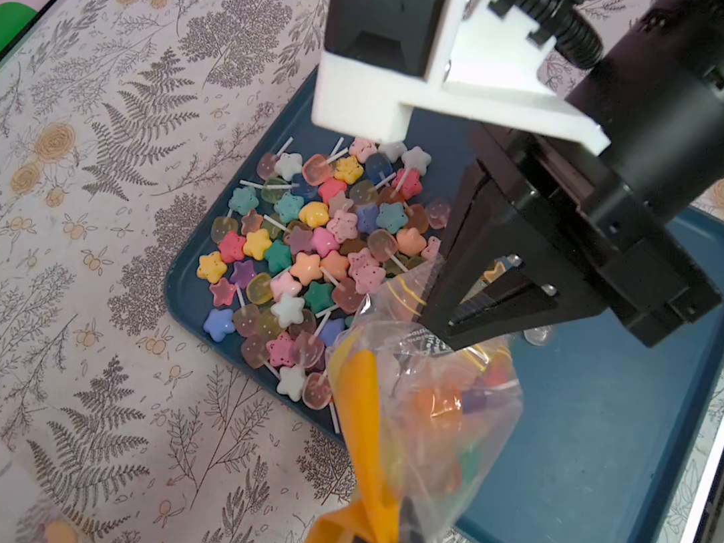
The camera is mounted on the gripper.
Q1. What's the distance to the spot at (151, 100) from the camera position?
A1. Around 43.7cm

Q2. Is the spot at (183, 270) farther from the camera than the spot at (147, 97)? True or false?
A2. False

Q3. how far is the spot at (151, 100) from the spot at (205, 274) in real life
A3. Around 19.0cm

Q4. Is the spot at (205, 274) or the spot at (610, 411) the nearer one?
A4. The spot at (610, 411)

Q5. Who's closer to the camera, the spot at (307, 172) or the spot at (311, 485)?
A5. The spot at (311, 485)

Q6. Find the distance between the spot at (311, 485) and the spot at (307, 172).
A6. Around 21.8cm

